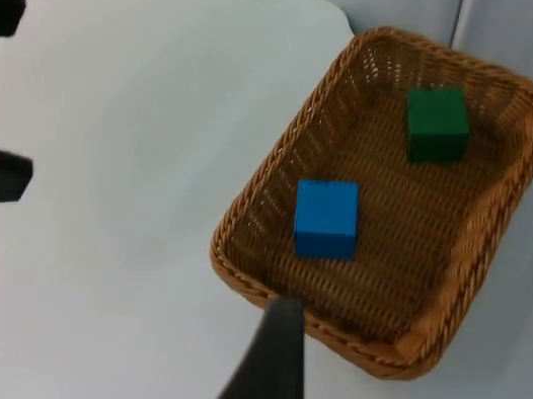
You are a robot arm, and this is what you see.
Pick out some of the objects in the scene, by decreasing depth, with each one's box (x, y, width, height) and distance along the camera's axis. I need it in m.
1. green cube: [407, 88, 62, 75]; 0.532 m
2. blue cube: [294, 179, 65, 81]; 0.497 m

